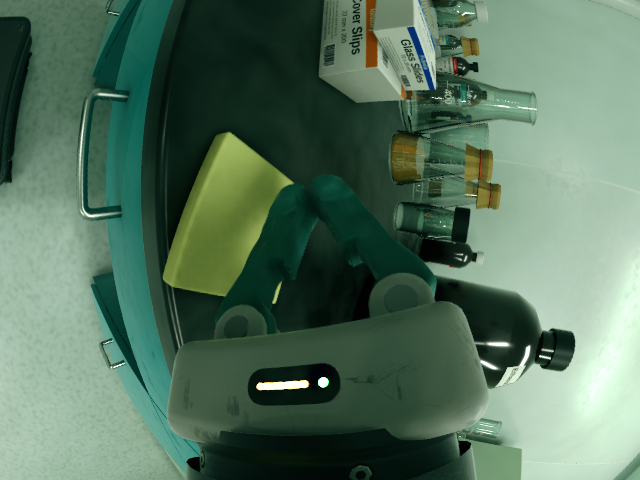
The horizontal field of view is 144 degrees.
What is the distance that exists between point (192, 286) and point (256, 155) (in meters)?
0.071

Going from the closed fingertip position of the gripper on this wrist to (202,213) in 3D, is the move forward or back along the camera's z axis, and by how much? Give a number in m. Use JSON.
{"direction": "back", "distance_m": 0.019}

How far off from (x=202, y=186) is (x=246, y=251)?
4.2 cm

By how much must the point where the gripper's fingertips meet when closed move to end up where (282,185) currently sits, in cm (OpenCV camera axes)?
(-1.9, -1.1, 2.2)

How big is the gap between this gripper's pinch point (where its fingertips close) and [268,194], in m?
0.029

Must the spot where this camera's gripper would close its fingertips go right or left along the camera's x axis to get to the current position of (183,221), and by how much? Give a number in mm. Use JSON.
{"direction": "left", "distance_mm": 57}

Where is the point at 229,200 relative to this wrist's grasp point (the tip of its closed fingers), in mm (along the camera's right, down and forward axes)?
(-40, 2, -7)

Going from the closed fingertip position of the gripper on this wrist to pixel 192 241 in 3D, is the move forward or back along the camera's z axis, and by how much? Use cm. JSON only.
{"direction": "back", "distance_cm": 2.1}

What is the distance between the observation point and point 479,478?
1.520ft

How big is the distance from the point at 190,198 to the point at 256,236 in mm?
42

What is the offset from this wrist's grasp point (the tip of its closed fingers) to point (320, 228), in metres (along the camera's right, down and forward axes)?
(0.004, 0.011, 0.087)

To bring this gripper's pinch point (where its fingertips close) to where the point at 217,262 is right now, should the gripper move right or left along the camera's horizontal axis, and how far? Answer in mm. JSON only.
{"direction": "left", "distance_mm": 45}

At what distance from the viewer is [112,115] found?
0.580ft

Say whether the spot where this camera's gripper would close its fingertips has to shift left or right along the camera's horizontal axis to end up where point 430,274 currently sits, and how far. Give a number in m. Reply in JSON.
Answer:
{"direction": "right", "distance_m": 0.035}

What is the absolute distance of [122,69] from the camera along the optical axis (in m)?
0.161

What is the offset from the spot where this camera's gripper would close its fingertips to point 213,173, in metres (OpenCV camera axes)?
(-0.044, -0.009, -0.018)

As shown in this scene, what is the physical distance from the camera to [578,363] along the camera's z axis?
1.524ft

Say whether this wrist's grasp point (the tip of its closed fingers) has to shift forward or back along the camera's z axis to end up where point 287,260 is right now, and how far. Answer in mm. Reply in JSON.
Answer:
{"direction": "back", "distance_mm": 25}

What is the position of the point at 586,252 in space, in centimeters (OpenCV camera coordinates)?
(79.1, 3.7, 45.6)

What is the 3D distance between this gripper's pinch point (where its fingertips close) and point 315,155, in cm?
7.8
